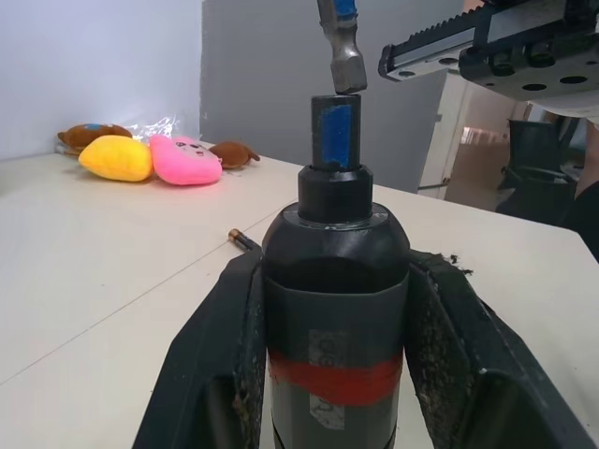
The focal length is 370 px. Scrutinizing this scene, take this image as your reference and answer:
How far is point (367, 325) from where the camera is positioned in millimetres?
77

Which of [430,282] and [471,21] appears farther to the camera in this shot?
[471,21]

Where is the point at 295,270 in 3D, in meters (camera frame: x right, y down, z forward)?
(-0.001, 0.010, 0.078)

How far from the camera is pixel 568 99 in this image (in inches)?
4.82

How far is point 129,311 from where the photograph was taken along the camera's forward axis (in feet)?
0.872

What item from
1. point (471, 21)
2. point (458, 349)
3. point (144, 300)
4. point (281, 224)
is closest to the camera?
point (458, 349)

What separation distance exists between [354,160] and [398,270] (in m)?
0.026

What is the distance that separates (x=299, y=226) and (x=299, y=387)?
0.038 metres

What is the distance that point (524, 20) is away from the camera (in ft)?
0.308

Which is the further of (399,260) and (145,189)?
(145,189)

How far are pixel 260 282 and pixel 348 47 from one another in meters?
0.057

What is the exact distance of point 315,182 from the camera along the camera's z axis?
0.263 feet

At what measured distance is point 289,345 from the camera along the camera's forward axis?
0.273ft

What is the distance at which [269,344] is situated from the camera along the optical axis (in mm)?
89

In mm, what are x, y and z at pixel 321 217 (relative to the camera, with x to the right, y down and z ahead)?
(5, -2, 81)

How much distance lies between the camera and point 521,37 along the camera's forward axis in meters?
0.094

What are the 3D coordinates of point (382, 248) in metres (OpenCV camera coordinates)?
(0.017, 0.005, 0.077)

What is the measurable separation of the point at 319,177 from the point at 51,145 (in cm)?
66.0

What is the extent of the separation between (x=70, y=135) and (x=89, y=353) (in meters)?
0.462

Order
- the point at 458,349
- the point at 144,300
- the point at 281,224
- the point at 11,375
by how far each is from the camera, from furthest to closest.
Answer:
the point at 144,300, the point at 11,375, the point at 281,224, the point at 458,349

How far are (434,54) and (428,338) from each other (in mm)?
93

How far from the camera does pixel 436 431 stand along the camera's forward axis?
0.233ft

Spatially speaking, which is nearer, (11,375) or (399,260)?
(399,260)
